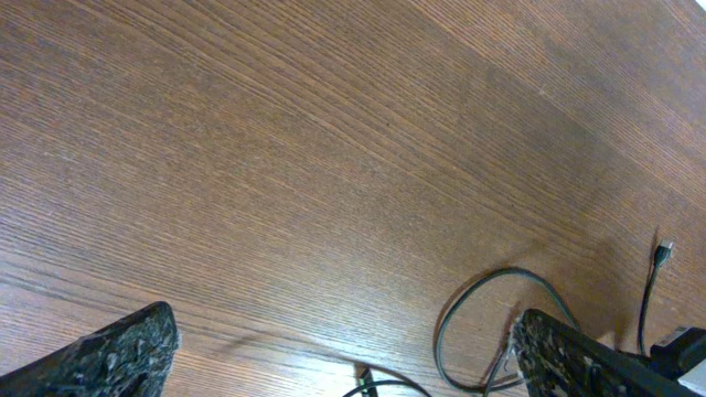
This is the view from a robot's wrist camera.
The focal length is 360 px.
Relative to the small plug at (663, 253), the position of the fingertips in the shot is lower.
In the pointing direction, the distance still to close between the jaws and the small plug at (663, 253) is 22.3 cm.
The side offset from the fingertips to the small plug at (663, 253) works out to 30.9 cm right.
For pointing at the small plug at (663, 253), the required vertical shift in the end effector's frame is down.
